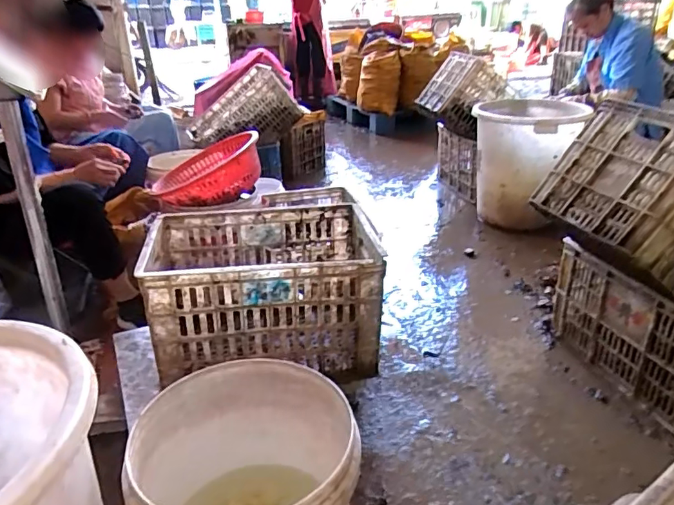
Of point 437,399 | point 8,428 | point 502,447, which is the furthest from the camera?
point 437,399

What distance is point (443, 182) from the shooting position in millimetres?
2720

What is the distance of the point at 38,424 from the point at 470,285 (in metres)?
1.389

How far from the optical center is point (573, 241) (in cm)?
135.2

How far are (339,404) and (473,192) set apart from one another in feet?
6.009

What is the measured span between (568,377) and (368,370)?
0.585 metres

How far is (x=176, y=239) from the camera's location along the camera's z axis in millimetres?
1283

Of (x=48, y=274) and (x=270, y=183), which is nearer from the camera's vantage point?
(x=48, y=274)

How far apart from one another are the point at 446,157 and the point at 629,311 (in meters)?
1.524

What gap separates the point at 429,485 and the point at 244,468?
1.281ft

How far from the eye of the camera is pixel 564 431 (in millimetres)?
1172

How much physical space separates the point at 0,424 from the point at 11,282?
90.6 centimetres

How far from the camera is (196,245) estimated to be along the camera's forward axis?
132.2cm

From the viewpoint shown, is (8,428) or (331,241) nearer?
(8,428)

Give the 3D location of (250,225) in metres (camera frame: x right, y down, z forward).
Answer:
(-0.222, -0.068, 1.296)

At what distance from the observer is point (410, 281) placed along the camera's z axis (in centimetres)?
185.1

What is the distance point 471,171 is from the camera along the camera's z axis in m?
2.577

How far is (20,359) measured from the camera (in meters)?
0.708

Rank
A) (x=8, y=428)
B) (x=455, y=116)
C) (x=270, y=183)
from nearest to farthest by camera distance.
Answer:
(x=8, y=428), (x=270, y=183), (x=455, y=116)

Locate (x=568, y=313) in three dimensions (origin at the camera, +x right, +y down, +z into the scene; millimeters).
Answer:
(672, 177, 1471)

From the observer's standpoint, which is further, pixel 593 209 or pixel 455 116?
pixel 455 116

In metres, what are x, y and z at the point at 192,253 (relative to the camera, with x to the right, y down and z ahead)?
(-0.377, 0.003, 1.321)

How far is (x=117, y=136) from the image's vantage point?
6.427 feet
